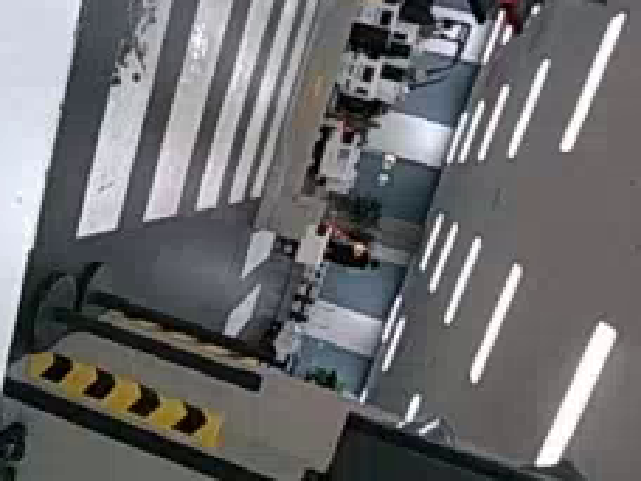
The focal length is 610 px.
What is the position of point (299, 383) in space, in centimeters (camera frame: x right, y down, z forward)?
(-10.8, 69.5, 294.3)

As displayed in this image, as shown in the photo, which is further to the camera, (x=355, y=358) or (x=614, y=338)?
(x=355, y=358)

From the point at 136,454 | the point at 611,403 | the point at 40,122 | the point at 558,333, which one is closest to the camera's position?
the point at 40,122

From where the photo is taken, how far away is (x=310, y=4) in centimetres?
567.8

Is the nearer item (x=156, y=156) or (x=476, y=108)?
(x=156, y=156)

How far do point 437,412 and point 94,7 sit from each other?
6.51 metres

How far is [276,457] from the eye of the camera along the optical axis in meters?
2.21

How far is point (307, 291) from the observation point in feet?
44.03

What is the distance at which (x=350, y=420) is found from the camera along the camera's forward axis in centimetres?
154.3

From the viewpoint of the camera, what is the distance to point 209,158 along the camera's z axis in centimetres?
391.7

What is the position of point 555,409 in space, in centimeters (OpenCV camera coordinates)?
(154.9, 114.0, 431.7)

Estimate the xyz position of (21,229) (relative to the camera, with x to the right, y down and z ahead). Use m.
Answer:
(-0.273, -0.011, 0.524)

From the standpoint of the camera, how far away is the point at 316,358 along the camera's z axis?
46.753ft

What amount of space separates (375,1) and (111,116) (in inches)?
275.73

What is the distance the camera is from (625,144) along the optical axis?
482.4 cm

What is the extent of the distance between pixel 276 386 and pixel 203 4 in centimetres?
187.8

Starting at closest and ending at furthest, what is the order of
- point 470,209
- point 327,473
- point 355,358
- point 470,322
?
point 327,473 < point 470,322 < point 470,209 < point 355,358

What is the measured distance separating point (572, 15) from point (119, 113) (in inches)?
270.14

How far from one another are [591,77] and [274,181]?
310.4cm

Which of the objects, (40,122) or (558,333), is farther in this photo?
(558,333)

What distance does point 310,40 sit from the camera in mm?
6267

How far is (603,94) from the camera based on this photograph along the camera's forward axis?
570.3cm

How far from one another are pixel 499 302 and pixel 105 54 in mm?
5214
